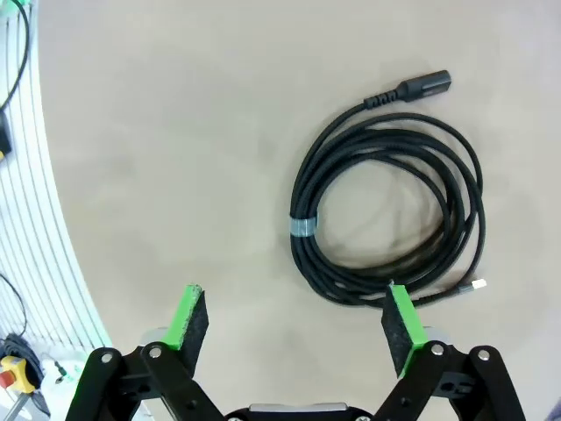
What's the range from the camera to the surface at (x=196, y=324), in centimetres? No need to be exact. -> 12
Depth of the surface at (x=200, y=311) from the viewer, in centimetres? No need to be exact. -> 13
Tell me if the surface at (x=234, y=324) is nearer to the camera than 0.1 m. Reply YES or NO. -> NO
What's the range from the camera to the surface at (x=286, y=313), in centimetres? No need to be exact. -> 24
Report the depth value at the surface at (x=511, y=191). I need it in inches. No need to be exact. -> 8
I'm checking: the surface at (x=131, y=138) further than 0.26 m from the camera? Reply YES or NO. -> NO
